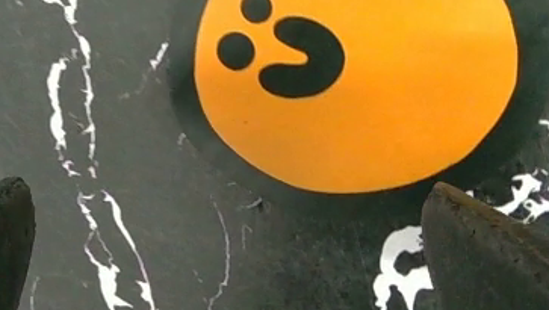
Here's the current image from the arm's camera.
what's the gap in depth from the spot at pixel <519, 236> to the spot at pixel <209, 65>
0.054 metres
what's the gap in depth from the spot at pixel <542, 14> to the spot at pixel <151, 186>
0.046 metres
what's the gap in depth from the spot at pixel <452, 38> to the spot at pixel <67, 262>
0.060 metres
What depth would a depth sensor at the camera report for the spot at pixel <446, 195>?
0.137 metres
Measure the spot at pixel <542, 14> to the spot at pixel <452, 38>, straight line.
0.018 metres
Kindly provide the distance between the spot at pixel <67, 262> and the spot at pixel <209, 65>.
0.085 metres
